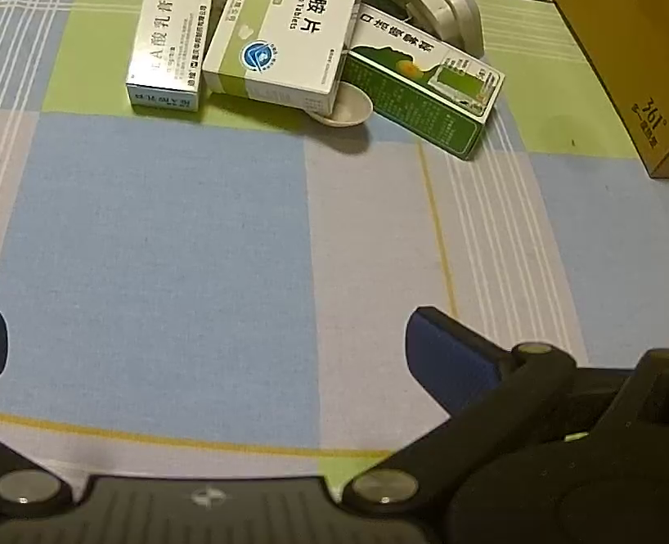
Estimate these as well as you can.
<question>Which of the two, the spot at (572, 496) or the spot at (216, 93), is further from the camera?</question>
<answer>The spot at (216, 93).</answer>
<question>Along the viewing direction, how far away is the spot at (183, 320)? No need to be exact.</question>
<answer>Approx. 10 inches.</answer>
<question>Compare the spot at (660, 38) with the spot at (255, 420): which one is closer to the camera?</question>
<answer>The spot at (255, 420).</answer>
